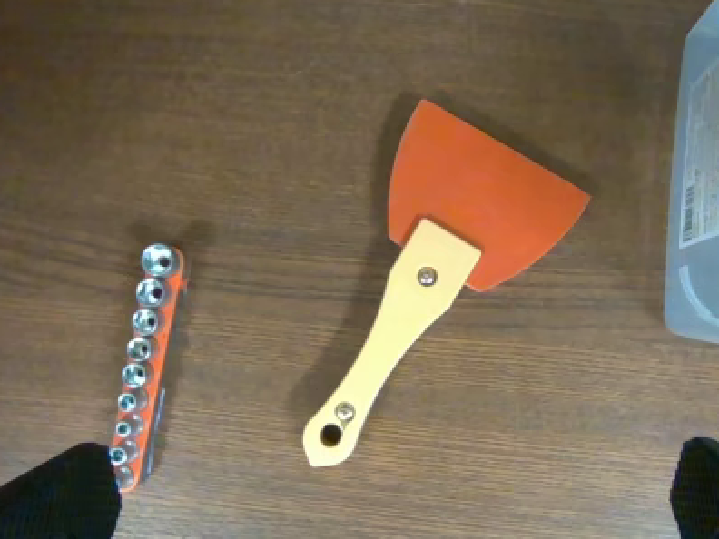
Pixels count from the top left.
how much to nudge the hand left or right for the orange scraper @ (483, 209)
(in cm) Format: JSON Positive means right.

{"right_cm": 4.2}

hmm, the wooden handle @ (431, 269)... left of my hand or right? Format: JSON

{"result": "right"}

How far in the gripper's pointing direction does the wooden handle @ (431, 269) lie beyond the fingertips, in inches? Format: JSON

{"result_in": 7.3}

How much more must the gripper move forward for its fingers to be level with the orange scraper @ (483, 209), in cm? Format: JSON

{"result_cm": 20.2}

